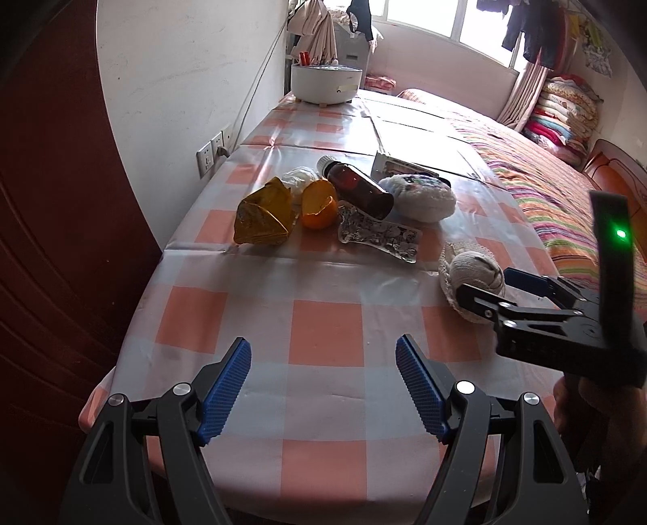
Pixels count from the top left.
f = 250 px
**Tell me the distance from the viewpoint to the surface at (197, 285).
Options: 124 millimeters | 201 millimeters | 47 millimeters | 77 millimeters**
201 millimeters

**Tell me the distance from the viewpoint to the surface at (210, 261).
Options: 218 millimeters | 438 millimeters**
218 millimeters

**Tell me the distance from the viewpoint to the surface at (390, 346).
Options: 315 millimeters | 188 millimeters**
188 millimeters

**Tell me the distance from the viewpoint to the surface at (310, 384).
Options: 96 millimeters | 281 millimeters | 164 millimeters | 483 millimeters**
164 millimeters

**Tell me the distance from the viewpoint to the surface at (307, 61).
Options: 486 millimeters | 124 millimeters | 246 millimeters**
486 millimeters

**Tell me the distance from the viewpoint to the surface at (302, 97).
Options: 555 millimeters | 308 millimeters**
555 millimeters

